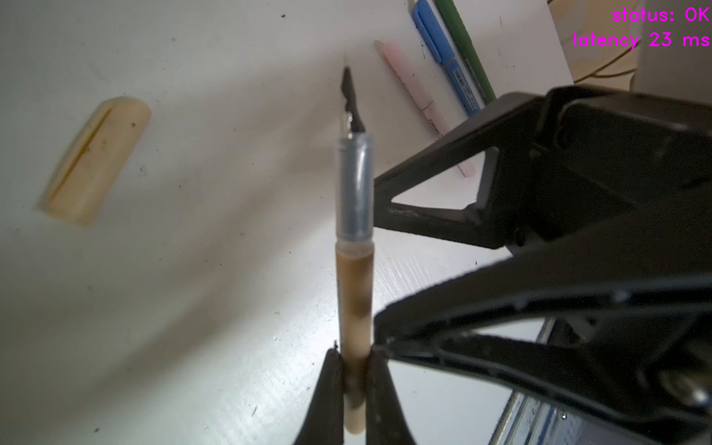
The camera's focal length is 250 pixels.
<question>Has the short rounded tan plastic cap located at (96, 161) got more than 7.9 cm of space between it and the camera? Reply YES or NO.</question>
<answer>YES</answer>
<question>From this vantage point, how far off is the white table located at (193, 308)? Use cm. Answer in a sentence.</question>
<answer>The white table located at (193, 308) sits about 12.8 cm away.</answer>
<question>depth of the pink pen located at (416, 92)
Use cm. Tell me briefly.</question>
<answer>22.1 cm or so.</answer>
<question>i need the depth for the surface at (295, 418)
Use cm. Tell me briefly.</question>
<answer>Looks like 14.8 cm.</answer>
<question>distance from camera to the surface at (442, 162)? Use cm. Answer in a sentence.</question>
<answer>That's 9.7 cm.</answer>
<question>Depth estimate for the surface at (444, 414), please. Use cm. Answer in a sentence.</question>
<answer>It's about 20.7 cm away.</answer>
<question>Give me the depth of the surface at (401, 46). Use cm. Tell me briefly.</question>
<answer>22.2 cm from the camera.</answer>
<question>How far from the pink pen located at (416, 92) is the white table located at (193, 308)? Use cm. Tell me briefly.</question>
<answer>Estimated: 22.4 cm.</answer>
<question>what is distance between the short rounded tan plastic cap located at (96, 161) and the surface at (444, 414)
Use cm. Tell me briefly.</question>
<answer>Around 27.4 cm, point to point.</answer>
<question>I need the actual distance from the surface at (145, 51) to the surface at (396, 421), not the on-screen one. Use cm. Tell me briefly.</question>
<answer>roughly 18.7 cm</answer>
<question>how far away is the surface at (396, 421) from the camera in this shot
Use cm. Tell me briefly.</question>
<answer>6.2 cm, roughly.</answer>
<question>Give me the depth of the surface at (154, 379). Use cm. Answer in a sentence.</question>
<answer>It's roughly 11.8 cm from the lens.</answer>
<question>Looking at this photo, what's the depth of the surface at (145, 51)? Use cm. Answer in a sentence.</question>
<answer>It's about 12.8 cm away.</answer>
